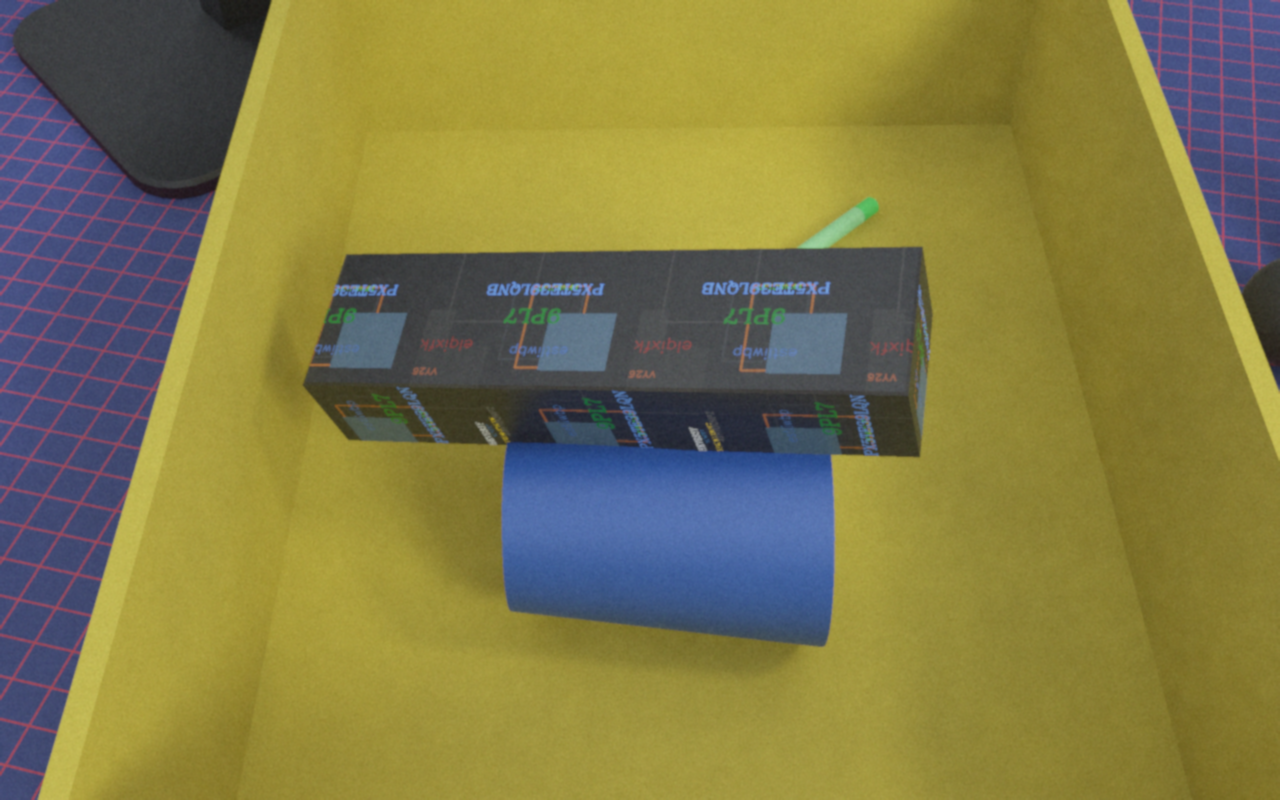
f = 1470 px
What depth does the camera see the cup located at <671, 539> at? 0.429 meters.
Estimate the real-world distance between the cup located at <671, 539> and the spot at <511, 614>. 0.083 meters.
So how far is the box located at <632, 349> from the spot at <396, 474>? 0.144 meters.
